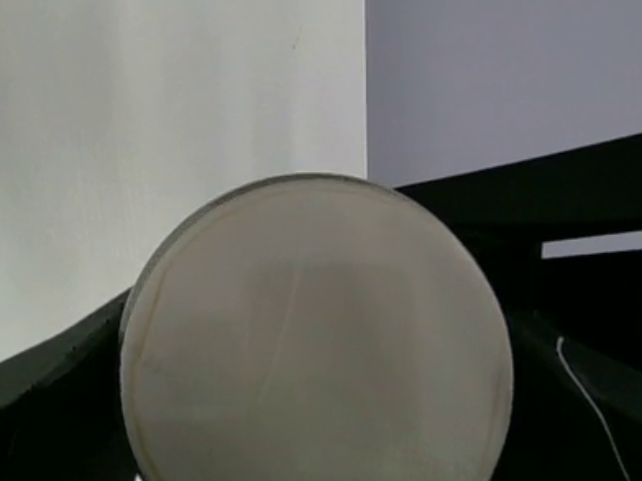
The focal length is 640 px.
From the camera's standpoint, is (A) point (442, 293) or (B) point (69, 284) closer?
(A) point (442, 293)

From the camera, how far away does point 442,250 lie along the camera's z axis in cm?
9.2

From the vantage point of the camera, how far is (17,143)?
290 millimetres

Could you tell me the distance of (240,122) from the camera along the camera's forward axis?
0.47 m

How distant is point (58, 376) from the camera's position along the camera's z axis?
90 mm

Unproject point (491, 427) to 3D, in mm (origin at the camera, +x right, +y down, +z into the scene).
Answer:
(24, 27, 92)

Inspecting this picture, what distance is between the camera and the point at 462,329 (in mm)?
91

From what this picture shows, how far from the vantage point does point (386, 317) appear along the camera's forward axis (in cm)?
9.0

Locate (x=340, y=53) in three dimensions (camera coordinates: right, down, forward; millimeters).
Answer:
(20, -186, 630)

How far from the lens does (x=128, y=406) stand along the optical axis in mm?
86

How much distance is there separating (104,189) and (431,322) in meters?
0.29

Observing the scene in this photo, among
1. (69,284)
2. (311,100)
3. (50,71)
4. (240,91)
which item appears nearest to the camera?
(50,71)

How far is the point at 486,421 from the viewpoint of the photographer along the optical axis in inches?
3.60

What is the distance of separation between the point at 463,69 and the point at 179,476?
0.72 meters

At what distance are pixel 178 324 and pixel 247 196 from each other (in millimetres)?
20

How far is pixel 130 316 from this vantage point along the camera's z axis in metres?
0.09

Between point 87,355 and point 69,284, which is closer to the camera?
point 87,355

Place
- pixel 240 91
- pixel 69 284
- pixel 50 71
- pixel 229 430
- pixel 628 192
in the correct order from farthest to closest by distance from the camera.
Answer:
pixel 240 91, pixel 69 284, pixel 50 71, pixel 628 192, pixel 229 430

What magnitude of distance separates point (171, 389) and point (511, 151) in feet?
2.34

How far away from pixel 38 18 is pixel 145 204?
120 millimetres

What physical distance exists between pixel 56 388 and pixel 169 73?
32.7 cm

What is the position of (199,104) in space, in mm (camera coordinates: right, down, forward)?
(-80, -90, 418)

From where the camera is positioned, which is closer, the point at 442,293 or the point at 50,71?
the point at 442,293
